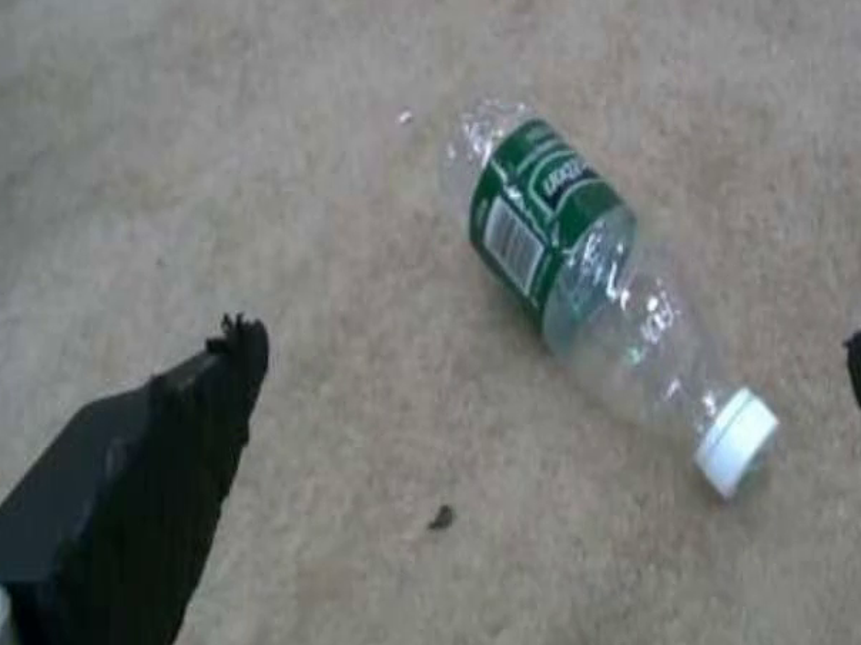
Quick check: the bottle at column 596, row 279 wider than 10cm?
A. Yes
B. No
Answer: B
